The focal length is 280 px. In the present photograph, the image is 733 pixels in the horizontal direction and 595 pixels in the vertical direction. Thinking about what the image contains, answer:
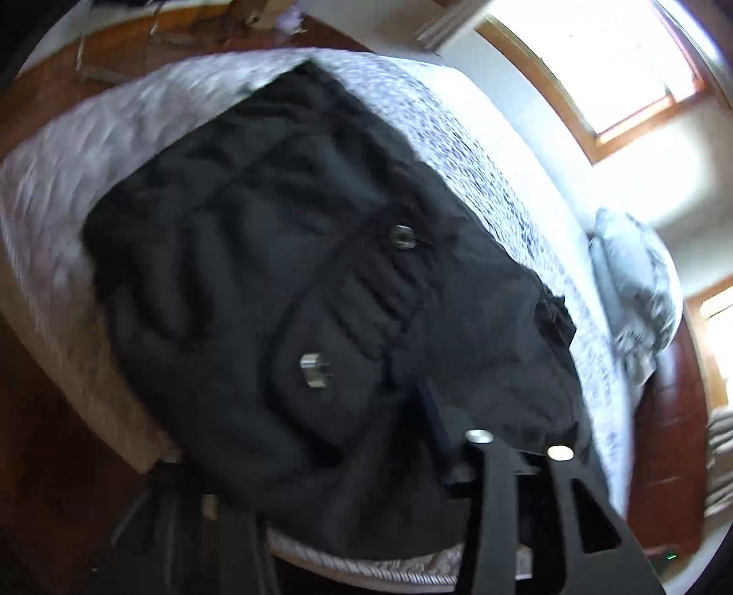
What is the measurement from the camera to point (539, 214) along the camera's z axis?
2.253 feet

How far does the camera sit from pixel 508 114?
1.48m

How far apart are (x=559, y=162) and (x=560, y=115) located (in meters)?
0.40

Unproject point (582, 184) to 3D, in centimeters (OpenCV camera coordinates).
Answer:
(173.7, -102.4, 158.5)

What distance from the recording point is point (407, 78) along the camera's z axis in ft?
1.42

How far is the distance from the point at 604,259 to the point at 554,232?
0.71m

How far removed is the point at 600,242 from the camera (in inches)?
43.27

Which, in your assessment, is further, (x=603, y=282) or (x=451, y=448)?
(x=603, y=282)

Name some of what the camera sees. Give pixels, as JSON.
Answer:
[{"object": "pants", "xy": [284, 256]}]

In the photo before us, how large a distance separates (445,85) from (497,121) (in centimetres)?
43.0

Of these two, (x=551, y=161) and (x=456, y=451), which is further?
(x=551, y=161)

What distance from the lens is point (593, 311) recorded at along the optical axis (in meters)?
0.73

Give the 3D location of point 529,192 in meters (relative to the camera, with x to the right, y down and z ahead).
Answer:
(0.518, -0.378, 0.725)

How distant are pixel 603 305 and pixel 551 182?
759mm

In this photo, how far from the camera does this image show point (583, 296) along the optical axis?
0.68 m

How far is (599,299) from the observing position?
36.37 inches

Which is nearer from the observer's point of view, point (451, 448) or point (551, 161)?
point (451, 448)

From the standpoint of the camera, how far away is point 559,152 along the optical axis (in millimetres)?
1508
